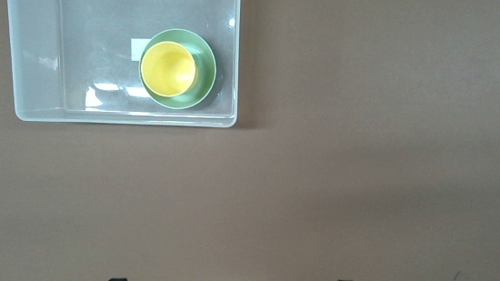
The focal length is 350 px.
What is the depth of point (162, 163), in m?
0.606
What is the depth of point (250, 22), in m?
0.565
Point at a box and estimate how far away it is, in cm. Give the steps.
Location: (34, 37)
Endpoints: (10, 37), (238, 37)
Size in the image = 238 - 10 = 228 px
True size ≈ 33.2 cm
Depth = focal length * true size / size in the image = 350 * 33.2 / 228 = 51.0 cm
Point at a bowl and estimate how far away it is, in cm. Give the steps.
Location: (203, 83)
Endpoints: (177, 28), (177, 108)
Size in the image = 108 - 28 = 80 px
True size ≈ 11.9 cm
Depth = focal length * true size / size in the image = 350 * 11.9 / 80 = 52.1 cm
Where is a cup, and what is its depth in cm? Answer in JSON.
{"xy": [167, 68], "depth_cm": 50.8}
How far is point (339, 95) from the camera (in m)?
0.576
